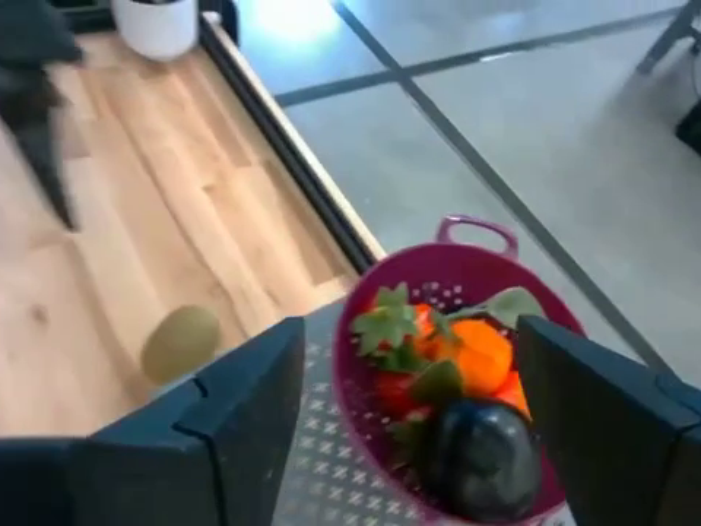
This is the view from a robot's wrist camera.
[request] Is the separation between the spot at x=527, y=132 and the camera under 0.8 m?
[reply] No
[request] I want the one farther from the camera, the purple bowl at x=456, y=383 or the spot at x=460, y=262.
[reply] The spot at x=460, y=262
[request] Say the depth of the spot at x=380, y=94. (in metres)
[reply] 2.0 m
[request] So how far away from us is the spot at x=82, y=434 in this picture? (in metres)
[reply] 0.4 m
